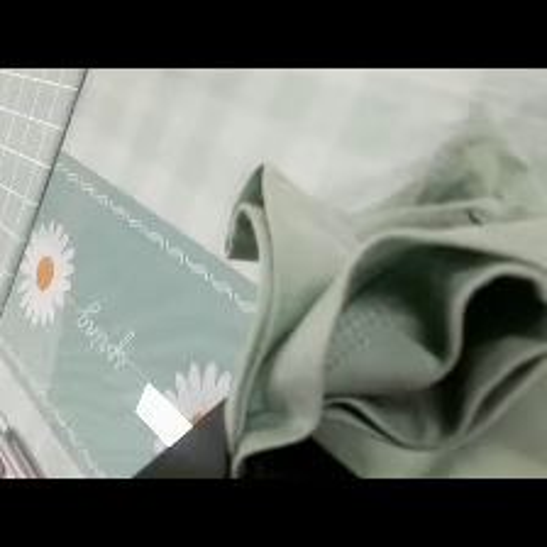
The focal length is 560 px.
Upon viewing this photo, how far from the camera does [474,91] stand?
0.339 meters

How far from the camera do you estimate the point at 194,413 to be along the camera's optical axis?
48.1cm

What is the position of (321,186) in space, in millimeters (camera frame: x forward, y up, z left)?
(408, 86, -61)

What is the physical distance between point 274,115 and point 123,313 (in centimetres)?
24.6

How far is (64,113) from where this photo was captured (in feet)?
2.214

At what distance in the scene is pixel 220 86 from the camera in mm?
490

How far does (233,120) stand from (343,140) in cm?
11.7

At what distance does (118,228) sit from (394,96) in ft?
1.031

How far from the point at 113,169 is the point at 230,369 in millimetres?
272

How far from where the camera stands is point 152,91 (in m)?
0.558

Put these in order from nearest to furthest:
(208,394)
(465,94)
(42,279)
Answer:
(465,94), (208,394), (42,279)

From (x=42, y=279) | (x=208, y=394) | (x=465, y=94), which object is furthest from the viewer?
(x=42, y=279)

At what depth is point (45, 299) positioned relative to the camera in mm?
673

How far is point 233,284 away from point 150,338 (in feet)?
0.379

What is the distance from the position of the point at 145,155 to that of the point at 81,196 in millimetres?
117

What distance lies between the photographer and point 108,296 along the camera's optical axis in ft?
1.915

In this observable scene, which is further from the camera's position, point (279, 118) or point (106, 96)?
point (106, 96)

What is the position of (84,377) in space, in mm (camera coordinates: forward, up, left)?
(601, -79, 165)

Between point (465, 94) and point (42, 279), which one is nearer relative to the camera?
point (465, 94)

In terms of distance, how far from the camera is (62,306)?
64.4 cm

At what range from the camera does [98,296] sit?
59.6 cm

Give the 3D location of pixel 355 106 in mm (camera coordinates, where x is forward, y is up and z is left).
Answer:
(394, 139, -83)
